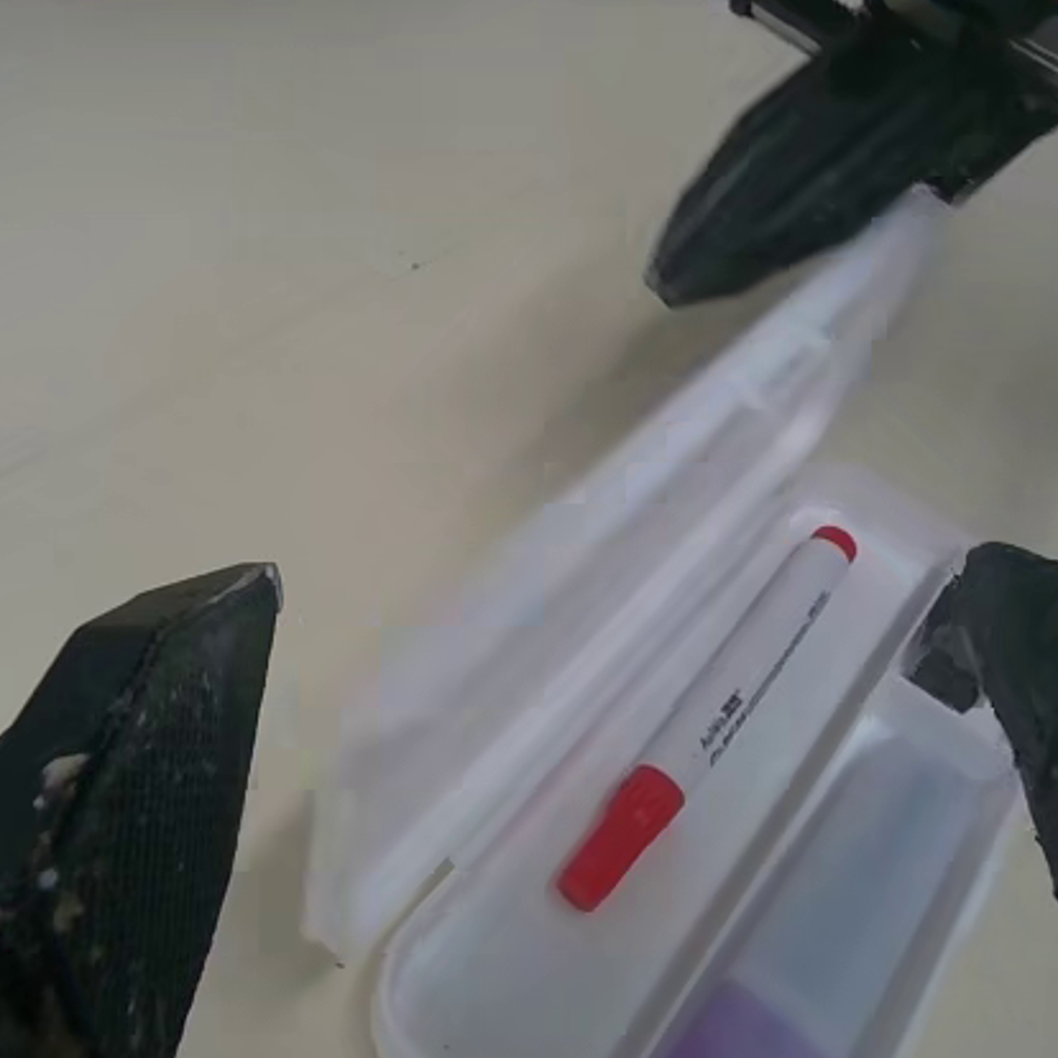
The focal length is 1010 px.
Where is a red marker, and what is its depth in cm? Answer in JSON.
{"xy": [716, 706], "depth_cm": 25.2}
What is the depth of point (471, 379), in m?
0.316
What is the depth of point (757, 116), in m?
0.197
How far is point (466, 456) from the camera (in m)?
0.295
